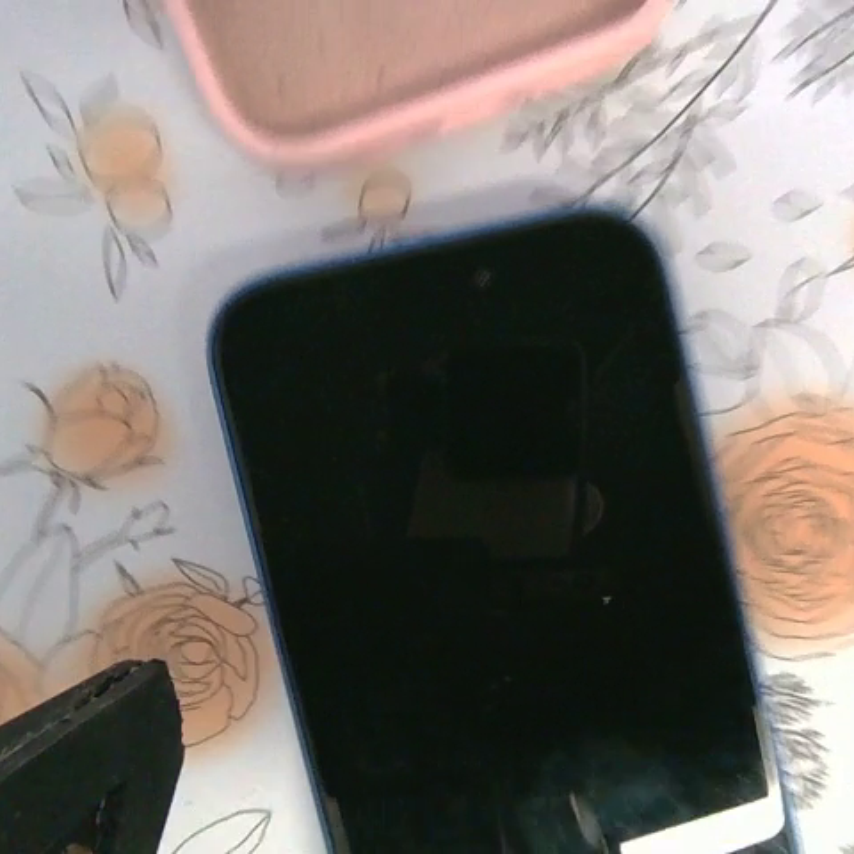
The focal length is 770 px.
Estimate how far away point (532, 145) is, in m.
0.13
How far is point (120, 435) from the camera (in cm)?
12.3
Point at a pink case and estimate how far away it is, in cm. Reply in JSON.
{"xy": [258, 72], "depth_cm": 12.2}
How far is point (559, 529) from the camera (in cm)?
12.1
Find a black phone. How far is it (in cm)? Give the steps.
Pixel: (468, 452)
Endpoints: (273, 611), (717, 512)
Size in the image = √((717 - 273)² + (611 - 512)²) = 455 px
Physical size ≈ 7.1 cm
Distance = focal length × physical size / size in the image = 770 × 7.1 / 455 = 12.0 cm
